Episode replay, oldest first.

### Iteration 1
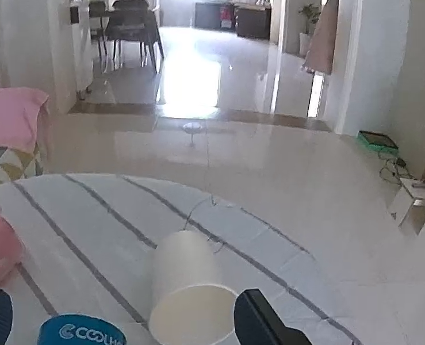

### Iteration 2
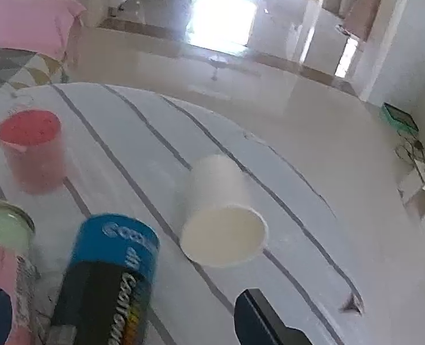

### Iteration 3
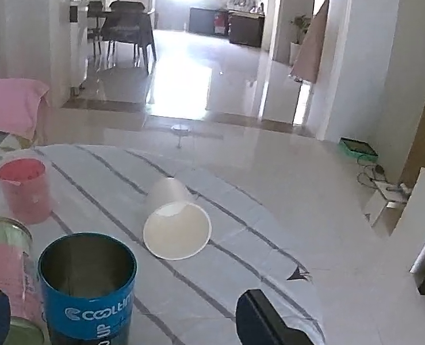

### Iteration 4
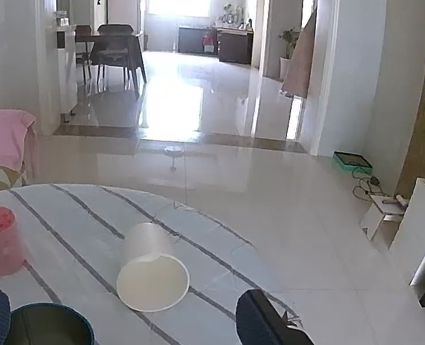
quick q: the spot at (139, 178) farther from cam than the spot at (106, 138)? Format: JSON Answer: {"value": false}
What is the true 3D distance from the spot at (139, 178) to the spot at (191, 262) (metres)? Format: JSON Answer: {"value_m": 1.80}
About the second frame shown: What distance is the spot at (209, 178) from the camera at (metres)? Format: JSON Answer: {"value_m": 0.30}
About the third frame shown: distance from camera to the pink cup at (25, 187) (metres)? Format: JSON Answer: {"value_m": 0.35}
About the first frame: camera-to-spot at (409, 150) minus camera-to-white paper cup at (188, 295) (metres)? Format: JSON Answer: {"value_m": 2.12}
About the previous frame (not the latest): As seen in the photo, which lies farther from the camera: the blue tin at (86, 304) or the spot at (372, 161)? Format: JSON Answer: {"value": "spot at (372, 161)"}
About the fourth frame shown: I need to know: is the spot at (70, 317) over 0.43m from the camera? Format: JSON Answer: {"value": false}
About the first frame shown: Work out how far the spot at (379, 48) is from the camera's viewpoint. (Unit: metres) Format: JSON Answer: {"value_m": 2.38}
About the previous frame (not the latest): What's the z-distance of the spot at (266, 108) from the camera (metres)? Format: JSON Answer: {"value_m": 3.40}
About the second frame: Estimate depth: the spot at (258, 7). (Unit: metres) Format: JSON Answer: {"value_m": 3.84}
